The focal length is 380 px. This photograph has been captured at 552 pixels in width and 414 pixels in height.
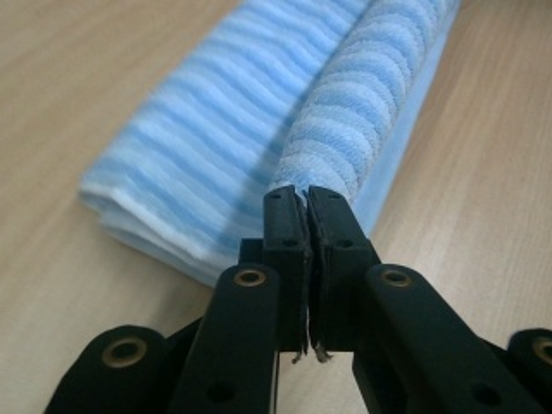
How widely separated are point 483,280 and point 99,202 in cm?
17.8

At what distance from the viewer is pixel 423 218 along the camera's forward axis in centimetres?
18.9

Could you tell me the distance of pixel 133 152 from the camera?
0.157 m

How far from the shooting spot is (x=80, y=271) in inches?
6.30

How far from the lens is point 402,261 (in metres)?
0.177

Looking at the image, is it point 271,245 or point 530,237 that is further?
point 530,237

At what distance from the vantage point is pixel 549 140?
0.221 metres

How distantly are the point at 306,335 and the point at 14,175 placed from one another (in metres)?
0.168

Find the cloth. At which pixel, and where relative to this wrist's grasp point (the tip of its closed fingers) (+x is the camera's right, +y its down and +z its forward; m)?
(349, 137), offset (0.024, -0.037, 0.043)

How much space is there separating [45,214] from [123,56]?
0.106m

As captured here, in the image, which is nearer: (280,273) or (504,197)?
(280,273)

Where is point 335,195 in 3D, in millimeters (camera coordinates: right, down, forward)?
(17, -3, 110)

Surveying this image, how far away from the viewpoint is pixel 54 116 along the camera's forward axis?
0.195 metres

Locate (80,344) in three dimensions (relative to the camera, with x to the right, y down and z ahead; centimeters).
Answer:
(-7.9, 5.5, 14.7)

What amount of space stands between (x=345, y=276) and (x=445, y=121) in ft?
0.574

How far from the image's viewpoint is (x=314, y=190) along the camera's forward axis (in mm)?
114

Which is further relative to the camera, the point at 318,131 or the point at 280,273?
the point at 318,131

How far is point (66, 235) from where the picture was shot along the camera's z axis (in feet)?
0.547
